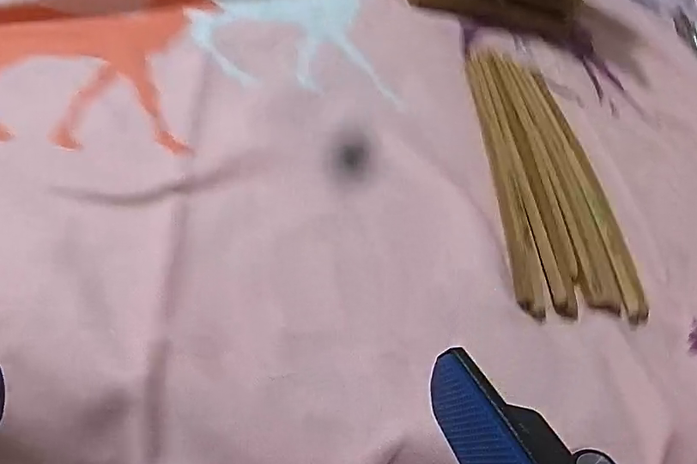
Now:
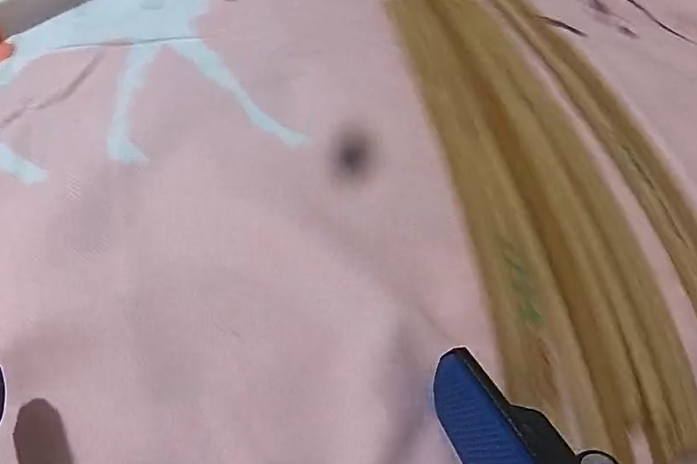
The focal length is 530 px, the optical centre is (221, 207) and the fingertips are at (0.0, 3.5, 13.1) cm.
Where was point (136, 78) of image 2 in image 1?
[310, 49]
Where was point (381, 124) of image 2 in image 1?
[451, 114]
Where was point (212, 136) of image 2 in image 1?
[359, 92]
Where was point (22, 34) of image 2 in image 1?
[223, 0]
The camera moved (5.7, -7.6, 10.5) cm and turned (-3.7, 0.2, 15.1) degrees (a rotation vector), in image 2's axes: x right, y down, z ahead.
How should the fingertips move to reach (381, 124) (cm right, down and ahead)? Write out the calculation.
Match in image 1: (451, 114)
Lens distortion: too large to triangulate
Depth ≈ 16.8 cm
Right of the camera ≈ 5.3 cm
Down from the camera ≈ -2.7 cm
From the fingertips = (right, down, depth) - fingertips = (5.3, -2.7, 16.8) - (0.0, 3.5, 13.1) = (5.3, -6.2, 3.7) cm
Between the fingers? no
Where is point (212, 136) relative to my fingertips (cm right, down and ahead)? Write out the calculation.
Match in image 1: (359, 92)
Lens distortion: too large to triangulate
Depth ≈ 17.2 cm
Right of the camera = (x - centre x) * depth / focal length = (212 - 221) * 17.2 / 530 = -0.3 cm
Down from the camera = (y - centre y) * depth / focal length = (136 - 207) * 17.2 / 530 = -2.3 cm
From the fingertips = (right, down, depth) - fingertips = (-0.3, -2.3, 17.2) - (0.0, 3.5, 13.1) = (-0.3, -5.8, 4.1) cm
Between the fingers? no
